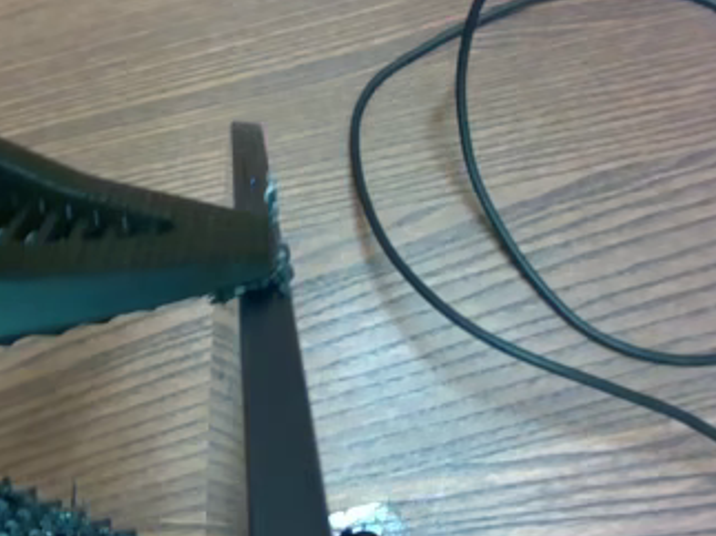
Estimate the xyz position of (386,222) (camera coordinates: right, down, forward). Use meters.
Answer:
(0.012, -0.022, 0.358)

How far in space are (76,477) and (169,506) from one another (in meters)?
0.045

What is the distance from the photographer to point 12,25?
15.57 inches

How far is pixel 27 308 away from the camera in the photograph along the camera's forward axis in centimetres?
8.5

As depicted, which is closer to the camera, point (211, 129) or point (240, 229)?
point (240, 229)

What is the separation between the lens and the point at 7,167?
4.14 inches

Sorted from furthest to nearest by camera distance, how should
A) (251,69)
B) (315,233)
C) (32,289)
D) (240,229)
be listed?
(251,69)
(315,233)
(240,229)
(32,289)

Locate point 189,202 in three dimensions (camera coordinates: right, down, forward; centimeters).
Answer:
(-2.6, -1.0, 10.8)

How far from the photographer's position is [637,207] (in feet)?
1.200

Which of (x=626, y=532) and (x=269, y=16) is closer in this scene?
(x=626, y=532)

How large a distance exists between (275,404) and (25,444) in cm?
27.7

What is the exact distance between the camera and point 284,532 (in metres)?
0.066

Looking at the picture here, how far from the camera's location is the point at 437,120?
38.0 cm

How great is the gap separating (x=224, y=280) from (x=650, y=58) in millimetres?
356

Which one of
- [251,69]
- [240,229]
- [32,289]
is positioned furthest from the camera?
[251,69]

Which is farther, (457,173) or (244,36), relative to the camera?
(244,36)

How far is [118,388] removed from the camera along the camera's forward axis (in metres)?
0.321

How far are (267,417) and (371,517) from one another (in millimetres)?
246

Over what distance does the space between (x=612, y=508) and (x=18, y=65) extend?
0.371 metres

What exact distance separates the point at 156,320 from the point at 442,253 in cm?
13.9

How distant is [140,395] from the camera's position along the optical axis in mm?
321

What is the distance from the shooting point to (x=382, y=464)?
316 mm

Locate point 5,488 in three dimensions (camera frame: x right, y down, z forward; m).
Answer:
(-0.081, 0.051, 0.153)
